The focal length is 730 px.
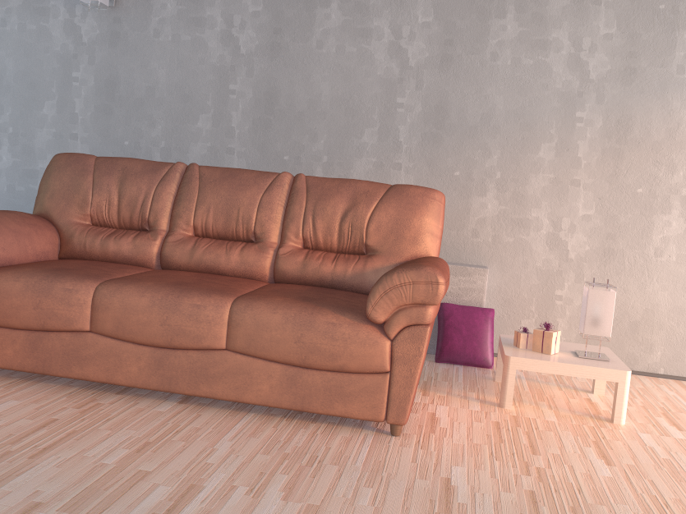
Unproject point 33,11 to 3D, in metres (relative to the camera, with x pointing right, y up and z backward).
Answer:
(-2.00, 1.59, -4.70)

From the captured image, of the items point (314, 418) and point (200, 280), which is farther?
point (200, 280)

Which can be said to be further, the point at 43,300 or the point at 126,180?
the point at 126,180

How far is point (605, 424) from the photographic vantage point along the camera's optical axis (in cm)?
318

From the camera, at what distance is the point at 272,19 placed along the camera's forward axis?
445 centimetres

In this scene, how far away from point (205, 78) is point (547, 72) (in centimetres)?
208

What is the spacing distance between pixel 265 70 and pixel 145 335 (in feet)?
7.24

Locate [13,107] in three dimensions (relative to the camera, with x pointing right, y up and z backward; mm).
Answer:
(-2150, 980, -4771)

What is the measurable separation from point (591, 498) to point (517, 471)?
264mm

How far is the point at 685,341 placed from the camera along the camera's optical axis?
4194 mm

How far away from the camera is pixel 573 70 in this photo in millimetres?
4182

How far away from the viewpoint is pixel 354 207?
11.3 ft

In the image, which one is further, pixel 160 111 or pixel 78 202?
pixel 160 111

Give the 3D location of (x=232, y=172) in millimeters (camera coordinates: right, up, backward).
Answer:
(-546, 422, -3615)

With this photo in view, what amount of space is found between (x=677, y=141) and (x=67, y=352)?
11.1 ft

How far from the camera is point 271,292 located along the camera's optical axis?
3.00 meters

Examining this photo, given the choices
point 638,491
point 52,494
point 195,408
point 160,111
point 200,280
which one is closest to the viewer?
point 52,494

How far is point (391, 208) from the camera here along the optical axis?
3.41 metres

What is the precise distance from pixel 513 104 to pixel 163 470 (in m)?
2.97

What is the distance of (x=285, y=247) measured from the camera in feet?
11.2

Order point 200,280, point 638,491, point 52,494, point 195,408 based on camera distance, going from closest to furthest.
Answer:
point 52,494, point 638,491, point 195,408, point 200,280

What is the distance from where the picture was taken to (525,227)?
14.1 ft

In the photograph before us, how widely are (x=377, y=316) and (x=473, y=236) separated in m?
1.81
